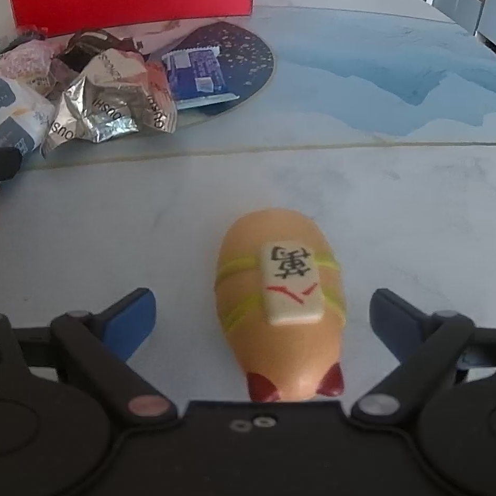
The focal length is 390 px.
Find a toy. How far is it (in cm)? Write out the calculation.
Position in the image: (278, 273)
Edge pixels: (218, 313), (343, 297)
Size in pixels = √((343 - 218)² + (313 - 297)²) = 126 px
True size ≈ 4.4 cm
Depth = focal length × true size / size in pixels = 390 × 4.4 / 126 = 13.6 cm
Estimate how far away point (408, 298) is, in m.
0.18
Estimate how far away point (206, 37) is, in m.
0.37
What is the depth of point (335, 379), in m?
0.12
